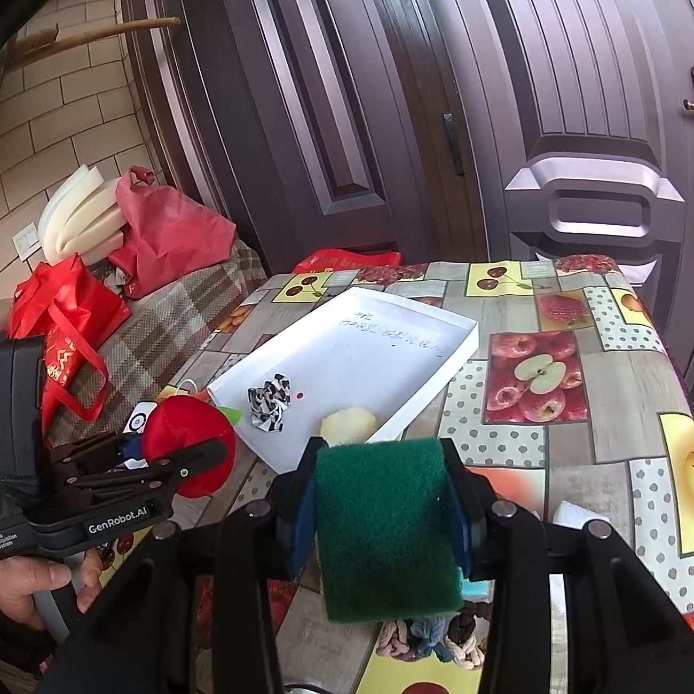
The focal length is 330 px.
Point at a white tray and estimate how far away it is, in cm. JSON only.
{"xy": [383, 353], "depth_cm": 46.8}
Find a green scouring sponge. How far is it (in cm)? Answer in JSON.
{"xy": [385, 555], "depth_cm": 8.2}
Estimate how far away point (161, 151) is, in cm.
67.4
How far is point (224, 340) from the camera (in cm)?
61.8
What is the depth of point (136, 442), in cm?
18.1
